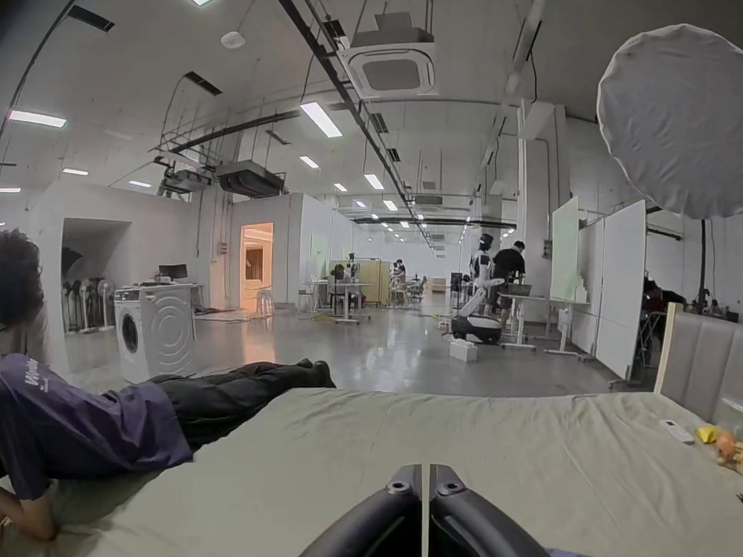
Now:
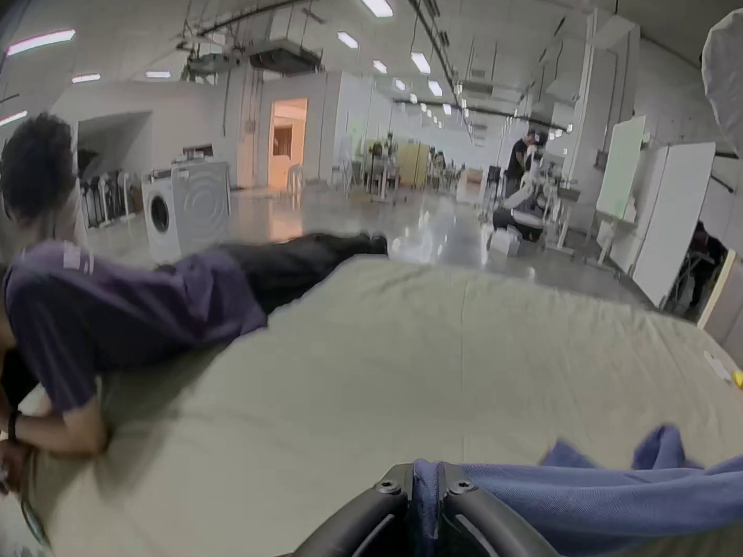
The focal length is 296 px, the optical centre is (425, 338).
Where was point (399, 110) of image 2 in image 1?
[361, 229]
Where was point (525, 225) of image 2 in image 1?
[484, 328]
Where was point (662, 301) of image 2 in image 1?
[627, 372]
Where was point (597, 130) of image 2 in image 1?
[540, 220]
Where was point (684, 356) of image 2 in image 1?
[633, 435]
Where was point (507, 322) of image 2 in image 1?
[422, 444]
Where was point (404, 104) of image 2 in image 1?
[366, 222]
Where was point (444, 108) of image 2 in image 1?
[402, 223]
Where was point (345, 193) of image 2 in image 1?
[312, 315]
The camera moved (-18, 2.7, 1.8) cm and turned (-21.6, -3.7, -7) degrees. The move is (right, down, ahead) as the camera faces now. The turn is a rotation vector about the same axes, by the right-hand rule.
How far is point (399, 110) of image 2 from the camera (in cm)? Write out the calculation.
In image 1: (361, 229)
Lens distortion: too large to triangulate
Depth ≈ 568.0 cm
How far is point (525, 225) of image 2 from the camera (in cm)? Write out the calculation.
In image 1: (484, 328)
Lens distortion: too large to triangulate
Depth ≈ 362.7 cm
